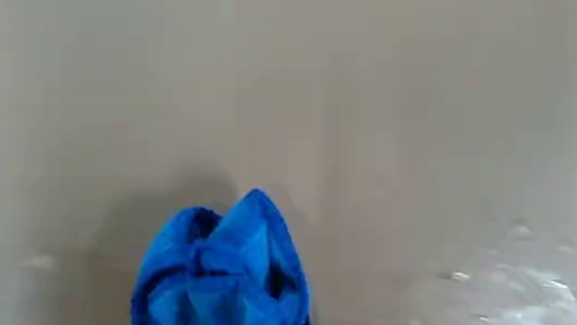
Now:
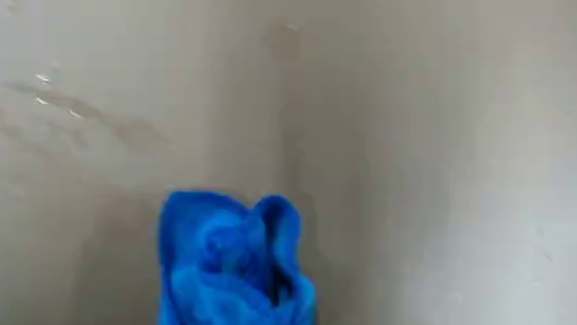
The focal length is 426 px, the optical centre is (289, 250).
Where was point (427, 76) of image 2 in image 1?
out of view
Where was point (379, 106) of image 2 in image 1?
out of view
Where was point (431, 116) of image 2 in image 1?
out of view
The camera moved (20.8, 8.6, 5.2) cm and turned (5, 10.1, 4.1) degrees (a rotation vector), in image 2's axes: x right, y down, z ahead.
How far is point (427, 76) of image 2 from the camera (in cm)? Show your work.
In image 1: out of view, so can't triangulate
Depth ≈ 22.6 cm
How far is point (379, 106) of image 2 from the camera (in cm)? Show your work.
In image 1: out of view, so can't triangulate
Depth ≈ 21.7 cm
